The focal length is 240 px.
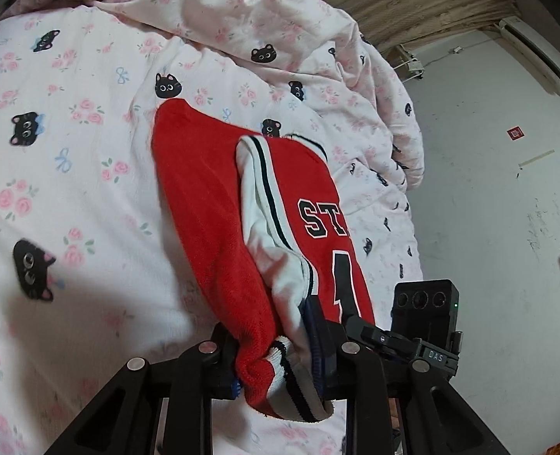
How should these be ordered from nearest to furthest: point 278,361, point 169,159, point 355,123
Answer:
point 278,361, point 169,159, point 355,123

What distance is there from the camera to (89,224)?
103mm

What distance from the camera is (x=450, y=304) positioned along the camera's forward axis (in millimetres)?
196

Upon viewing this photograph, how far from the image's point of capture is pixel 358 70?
346 millimetres

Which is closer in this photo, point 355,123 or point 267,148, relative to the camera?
point 267,148

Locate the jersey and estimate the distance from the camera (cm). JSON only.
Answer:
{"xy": [213, 228], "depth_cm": 12.0}

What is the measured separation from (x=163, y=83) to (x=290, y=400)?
9.25 inches

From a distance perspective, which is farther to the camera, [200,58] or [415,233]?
[415,233]

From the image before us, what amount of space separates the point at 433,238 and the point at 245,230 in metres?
1.489

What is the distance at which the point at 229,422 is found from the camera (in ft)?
0.362

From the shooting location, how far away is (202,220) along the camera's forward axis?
0.122 meters

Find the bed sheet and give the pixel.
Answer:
(62, 197)

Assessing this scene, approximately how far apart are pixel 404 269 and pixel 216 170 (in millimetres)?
497

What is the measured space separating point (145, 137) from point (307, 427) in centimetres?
26.7

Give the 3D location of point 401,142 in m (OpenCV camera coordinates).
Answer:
(0.286, -0.205, 0.485)

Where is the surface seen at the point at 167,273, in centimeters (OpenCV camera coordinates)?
(-6.7, 2.7, 12.8)

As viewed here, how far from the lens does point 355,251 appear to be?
1.048ft

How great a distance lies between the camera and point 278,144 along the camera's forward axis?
0.197m

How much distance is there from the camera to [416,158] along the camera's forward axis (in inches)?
21.09
